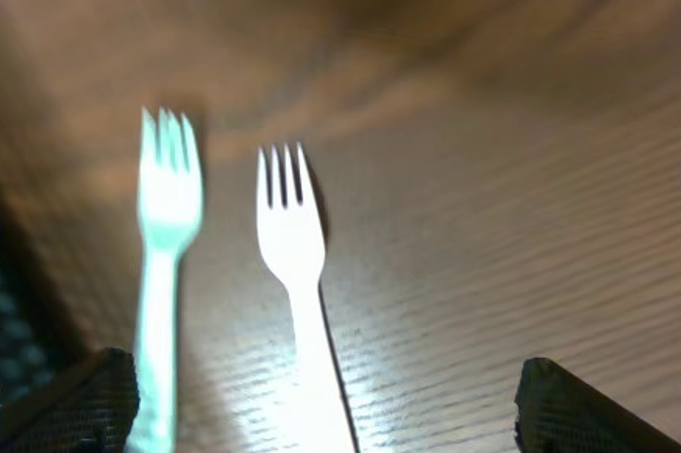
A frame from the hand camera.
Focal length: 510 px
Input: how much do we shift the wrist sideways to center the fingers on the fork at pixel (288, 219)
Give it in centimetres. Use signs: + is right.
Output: -1.5
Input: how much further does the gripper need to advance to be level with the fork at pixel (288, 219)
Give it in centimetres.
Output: 11.6
